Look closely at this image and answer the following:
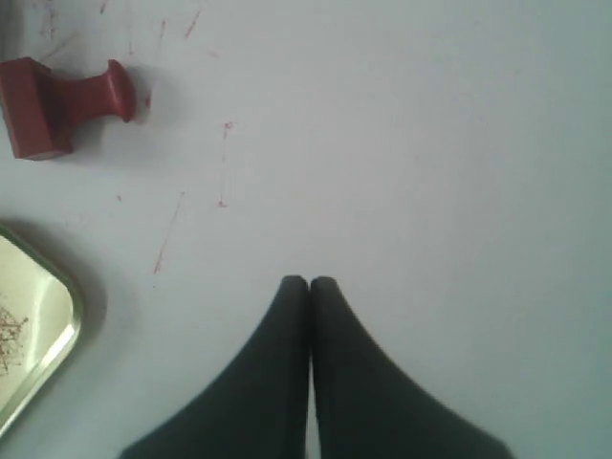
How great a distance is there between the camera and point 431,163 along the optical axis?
221 millimetres

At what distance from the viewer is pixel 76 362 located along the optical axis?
0.233 metres

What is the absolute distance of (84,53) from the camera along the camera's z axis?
0.225 m

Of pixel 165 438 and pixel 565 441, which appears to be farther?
pixel 565 441

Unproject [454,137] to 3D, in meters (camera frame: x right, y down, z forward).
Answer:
(0.070, -0.034, 0.220)

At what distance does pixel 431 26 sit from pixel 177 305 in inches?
6.99

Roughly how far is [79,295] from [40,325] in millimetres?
25

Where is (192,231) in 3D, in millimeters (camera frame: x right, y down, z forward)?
(-54, 10, 227)

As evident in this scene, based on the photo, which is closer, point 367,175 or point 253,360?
point 253,360

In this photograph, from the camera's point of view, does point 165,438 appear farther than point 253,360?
No

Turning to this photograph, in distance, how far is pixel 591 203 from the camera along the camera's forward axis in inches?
8.60

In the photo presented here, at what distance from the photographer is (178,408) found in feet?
0.759

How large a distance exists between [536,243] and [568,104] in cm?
6.5

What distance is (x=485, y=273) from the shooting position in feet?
0.728

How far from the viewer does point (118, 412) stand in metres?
0.233

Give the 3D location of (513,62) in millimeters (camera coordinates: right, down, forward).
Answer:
(96, -68, 217)

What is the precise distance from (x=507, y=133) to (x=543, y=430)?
141 millimetres

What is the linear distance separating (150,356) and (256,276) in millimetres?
65

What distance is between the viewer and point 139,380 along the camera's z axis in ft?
0.759

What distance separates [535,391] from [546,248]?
68mm

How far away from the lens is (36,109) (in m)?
0.206

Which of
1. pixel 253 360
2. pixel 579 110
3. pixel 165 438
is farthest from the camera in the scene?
pixel 579 110

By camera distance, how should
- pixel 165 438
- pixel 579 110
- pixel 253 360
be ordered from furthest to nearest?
pixel 579 110
pixel 253 360
pixel 165 438
